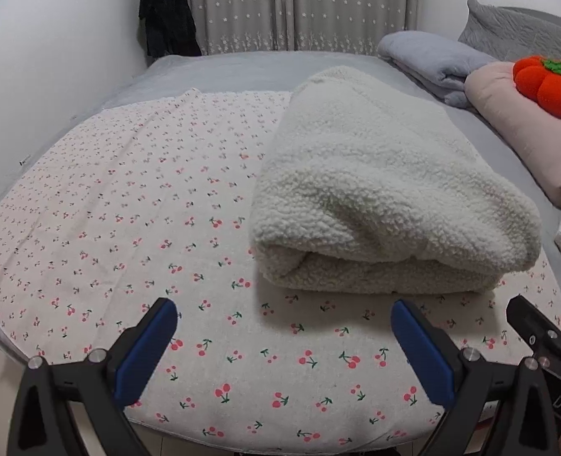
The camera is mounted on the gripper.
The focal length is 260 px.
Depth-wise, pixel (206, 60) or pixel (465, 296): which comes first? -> Pixel (465, 296)
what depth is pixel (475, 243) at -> 13.4 cm
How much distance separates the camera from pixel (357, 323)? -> 19.6 cm
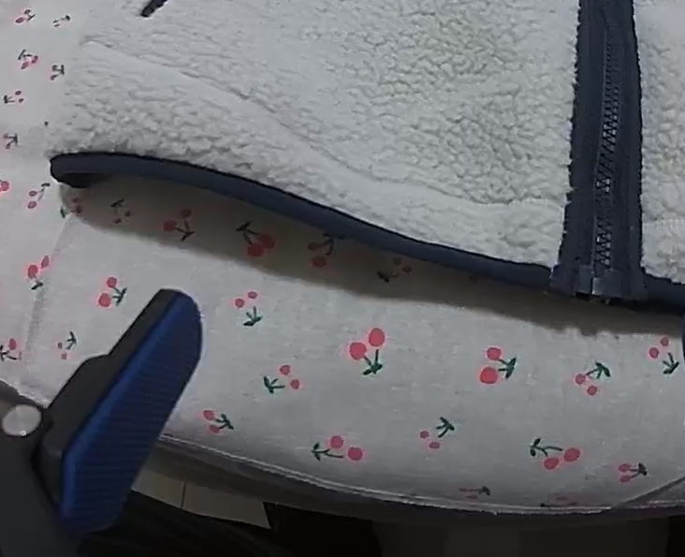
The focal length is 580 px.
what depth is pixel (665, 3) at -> 21.9 cm
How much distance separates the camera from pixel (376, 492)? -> 19.2 cm
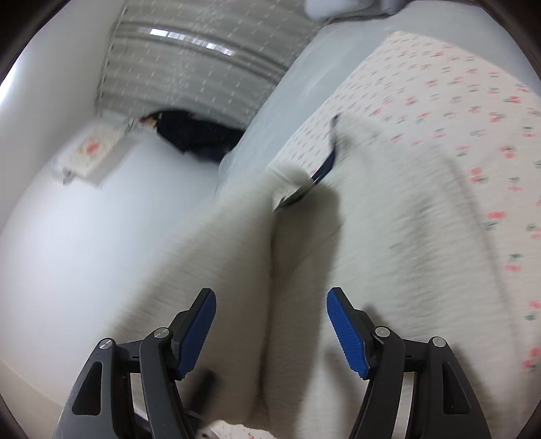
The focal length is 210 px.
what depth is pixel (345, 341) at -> 9.1 cm
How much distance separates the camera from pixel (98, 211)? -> 140.0 cm
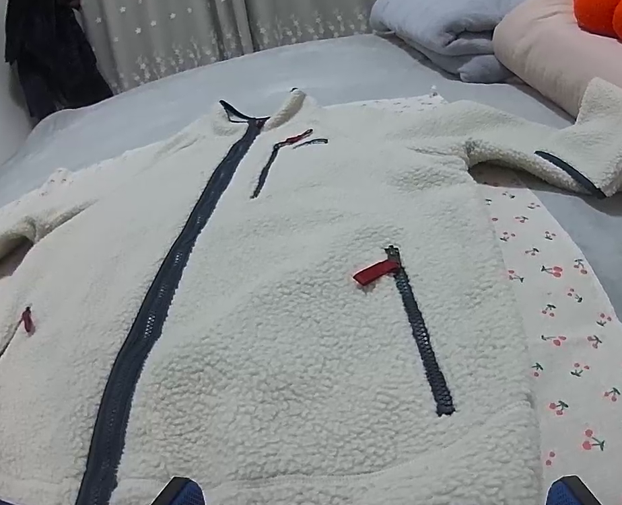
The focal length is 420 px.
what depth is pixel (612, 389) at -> 20.9 cm
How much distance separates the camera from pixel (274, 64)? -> 120.8 cm
